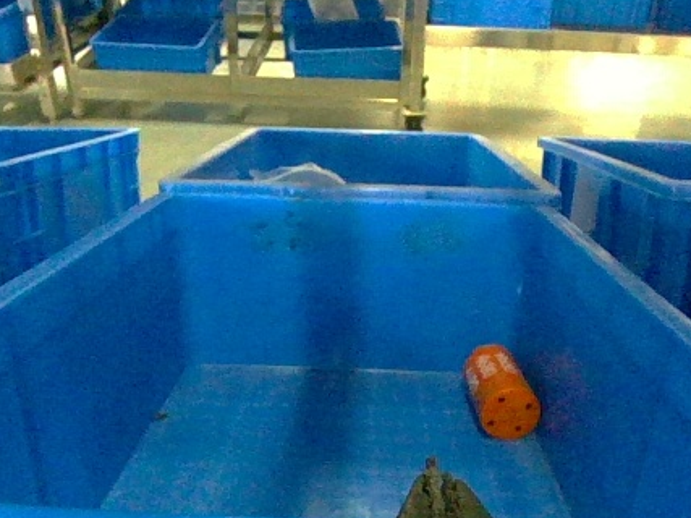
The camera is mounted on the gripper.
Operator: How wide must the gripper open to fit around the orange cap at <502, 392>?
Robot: Approximately 45 millimetres.
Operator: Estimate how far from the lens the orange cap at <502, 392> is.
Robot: Its depth is about 477 millimetres.
